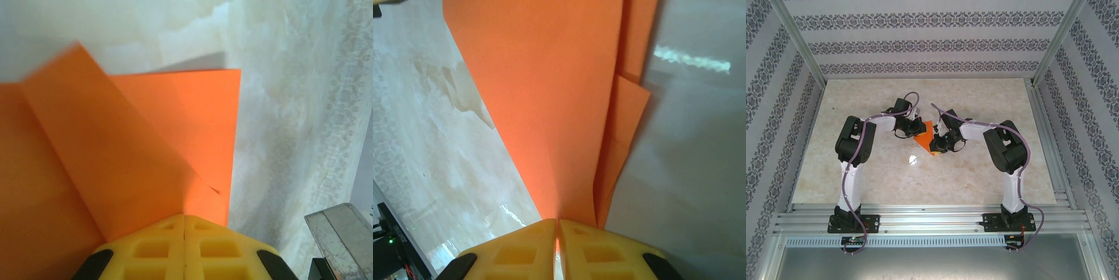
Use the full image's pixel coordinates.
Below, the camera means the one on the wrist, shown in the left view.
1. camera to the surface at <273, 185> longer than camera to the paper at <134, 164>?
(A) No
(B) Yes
B
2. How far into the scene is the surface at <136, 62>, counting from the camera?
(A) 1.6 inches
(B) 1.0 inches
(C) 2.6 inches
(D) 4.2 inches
C
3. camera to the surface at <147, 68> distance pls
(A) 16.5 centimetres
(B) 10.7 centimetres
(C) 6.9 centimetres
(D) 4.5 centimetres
C
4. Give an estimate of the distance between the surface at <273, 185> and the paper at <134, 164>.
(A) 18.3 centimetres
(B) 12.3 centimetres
B
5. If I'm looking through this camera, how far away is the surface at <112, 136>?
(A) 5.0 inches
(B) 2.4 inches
B
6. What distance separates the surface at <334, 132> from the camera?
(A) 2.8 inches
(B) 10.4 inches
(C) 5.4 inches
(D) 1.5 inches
B
